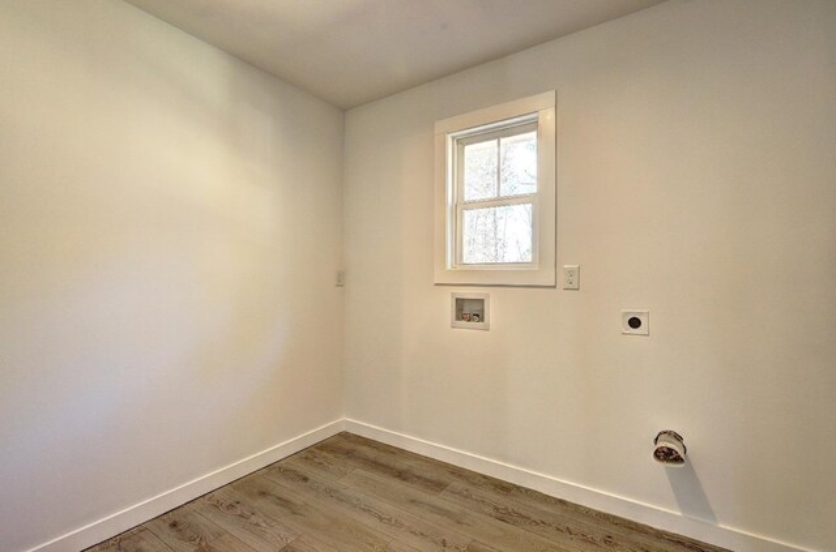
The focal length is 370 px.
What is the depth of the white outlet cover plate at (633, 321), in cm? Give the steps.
Edge pixels: (621, 323), (649, 323)
Physical span ~ 13.6 cm
Span in the image = 649 - 621 = 28 px
Distance from the camera = focal length * physical span / span in the image = 370 * 13.6 / 28 = 179.7 cm
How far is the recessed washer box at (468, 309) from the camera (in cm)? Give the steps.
Edge pixels: (450, 311), (489, 311)
Physical span ~ 24.6 cm
Span in the image = 489 - 450 = 39 px
Distance from the camera = focal length * physical span / span in the image = 370 * 24.6 / 39 = 233.4 cm
